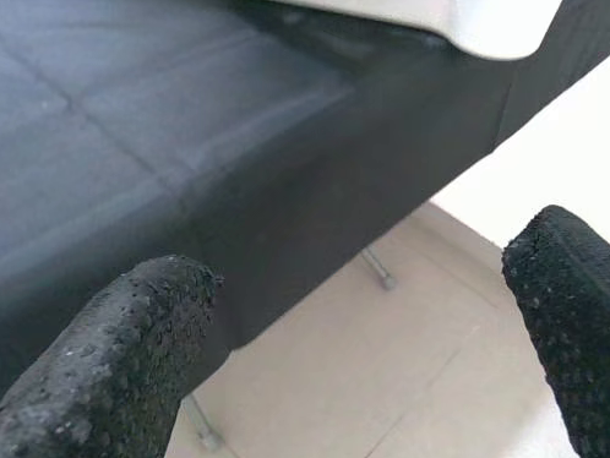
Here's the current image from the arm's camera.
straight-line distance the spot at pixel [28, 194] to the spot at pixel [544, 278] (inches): 7
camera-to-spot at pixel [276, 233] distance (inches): 10
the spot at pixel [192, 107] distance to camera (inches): 9
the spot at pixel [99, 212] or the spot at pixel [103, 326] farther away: spot at pixel [99, 212]
